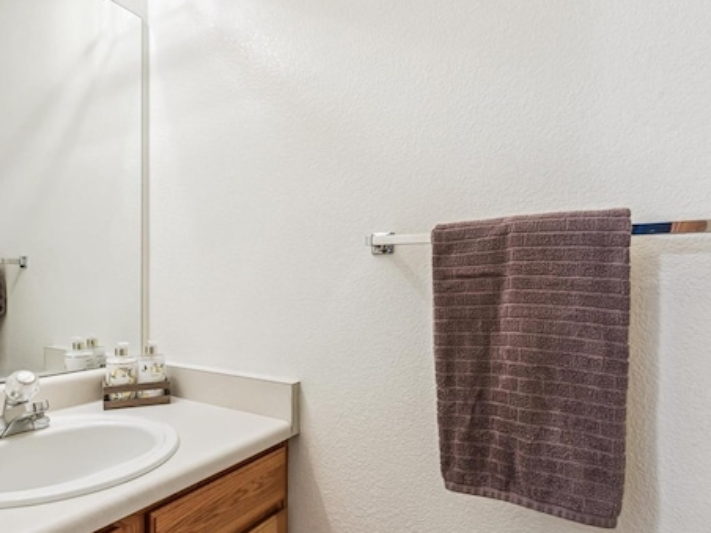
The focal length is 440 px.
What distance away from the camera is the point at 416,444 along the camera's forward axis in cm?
95

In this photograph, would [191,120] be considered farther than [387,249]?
Yes

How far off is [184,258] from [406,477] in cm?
85

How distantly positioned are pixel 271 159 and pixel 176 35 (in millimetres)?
583

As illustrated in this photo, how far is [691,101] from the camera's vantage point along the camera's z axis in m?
0.78

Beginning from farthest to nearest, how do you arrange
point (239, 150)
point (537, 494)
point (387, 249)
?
point (239, 150)
point (387, 249)
point (537, 494)

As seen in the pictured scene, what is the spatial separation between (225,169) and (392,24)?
551mm

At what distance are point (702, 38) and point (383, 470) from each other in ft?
3.17

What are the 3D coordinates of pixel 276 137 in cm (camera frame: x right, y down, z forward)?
(-21, -33, 114)

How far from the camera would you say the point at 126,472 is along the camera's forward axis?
28.3 inches

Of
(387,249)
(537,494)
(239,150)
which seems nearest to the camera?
(537,494)

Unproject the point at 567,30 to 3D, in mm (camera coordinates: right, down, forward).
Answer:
(374, -423, 865)

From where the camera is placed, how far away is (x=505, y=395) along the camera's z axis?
0.80 m

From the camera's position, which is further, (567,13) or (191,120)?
(191,120)

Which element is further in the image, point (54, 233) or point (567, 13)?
point (54, 233)

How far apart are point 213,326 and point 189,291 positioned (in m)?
0.14

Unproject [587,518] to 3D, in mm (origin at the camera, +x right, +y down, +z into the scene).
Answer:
(350, 387, 716)

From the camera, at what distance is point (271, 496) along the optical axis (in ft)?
3.33

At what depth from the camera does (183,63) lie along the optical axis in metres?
1.32

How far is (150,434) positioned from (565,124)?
42.0 inches

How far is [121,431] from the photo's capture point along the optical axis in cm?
101

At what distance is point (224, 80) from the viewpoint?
1227 millimetres

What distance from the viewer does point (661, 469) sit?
78cm
